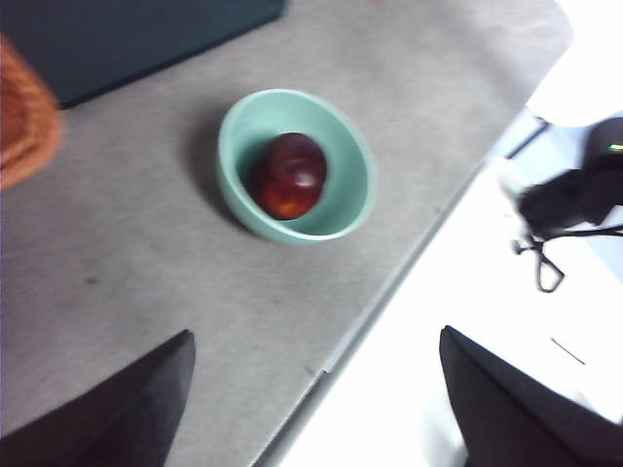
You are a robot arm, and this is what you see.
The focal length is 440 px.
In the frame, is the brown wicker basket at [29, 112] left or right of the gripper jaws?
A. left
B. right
A. left
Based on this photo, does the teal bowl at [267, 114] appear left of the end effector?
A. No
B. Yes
B. Yes
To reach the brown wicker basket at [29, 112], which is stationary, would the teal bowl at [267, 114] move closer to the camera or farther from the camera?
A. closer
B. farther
A. closer
